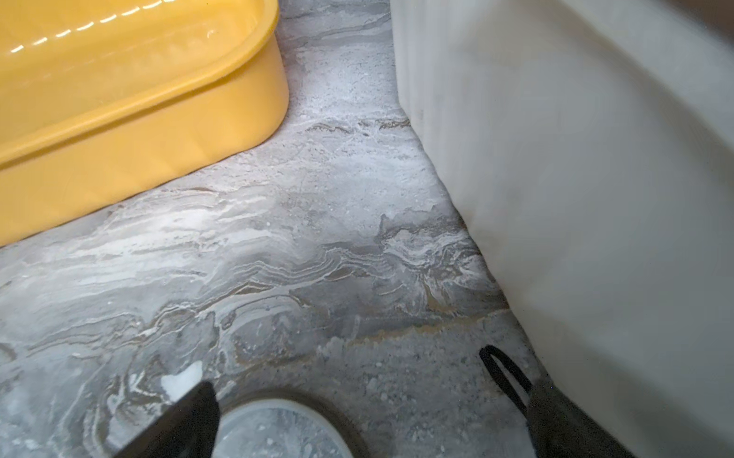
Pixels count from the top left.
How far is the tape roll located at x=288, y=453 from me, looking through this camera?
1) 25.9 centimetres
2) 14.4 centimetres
2
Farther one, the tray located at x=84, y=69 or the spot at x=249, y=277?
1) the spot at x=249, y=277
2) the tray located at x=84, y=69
2
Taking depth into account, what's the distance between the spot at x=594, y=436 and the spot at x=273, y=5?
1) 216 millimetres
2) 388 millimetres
1
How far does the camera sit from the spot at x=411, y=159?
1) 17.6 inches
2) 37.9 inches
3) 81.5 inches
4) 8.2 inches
4
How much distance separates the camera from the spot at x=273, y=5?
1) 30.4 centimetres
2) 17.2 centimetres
2
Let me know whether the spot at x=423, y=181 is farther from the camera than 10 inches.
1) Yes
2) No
2
